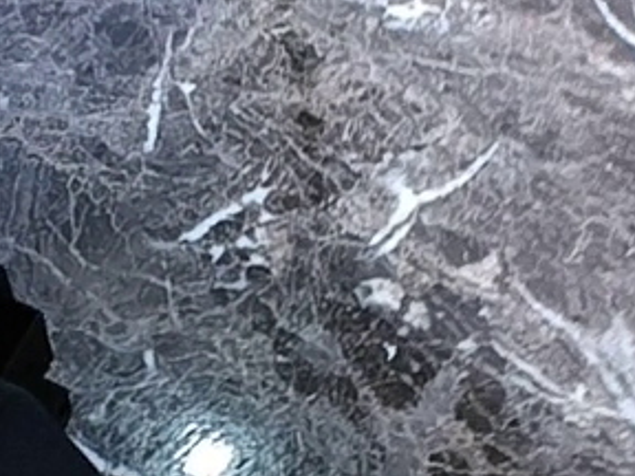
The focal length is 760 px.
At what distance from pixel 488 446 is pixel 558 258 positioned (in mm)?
75

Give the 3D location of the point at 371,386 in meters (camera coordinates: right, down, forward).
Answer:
(0.018, 0.046, 0.236)

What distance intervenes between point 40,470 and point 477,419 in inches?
5.46

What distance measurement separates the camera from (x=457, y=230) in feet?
0.886

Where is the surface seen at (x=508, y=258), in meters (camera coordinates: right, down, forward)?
(0.067, 0.006, 0.260)

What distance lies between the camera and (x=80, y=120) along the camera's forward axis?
0.337 meters

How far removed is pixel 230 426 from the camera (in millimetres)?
233

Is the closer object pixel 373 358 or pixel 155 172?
pixel 373 358

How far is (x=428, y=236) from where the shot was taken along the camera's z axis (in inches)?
10.63

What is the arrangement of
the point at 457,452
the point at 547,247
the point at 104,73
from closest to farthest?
the point at 457,452 → the point at 547,247 → the point at 104,73

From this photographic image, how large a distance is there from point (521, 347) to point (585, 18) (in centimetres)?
18.2

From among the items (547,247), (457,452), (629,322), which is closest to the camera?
(457,452)

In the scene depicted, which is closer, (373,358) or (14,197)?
(373,358)

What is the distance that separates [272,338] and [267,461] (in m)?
0.044

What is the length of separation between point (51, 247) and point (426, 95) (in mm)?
168

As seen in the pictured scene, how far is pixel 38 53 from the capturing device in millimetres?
378

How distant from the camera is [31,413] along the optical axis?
0.447 ft

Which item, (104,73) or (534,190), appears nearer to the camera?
(534,190)

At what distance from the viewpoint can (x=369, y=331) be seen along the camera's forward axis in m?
0.249

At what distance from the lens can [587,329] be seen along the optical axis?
0.240 m

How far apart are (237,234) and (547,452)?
5.36 inches

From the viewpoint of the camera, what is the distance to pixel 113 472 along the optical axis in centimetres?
22.6

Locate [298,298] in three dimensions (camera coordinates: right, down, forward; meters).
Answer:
(-0.006, 0.021, 0.260)
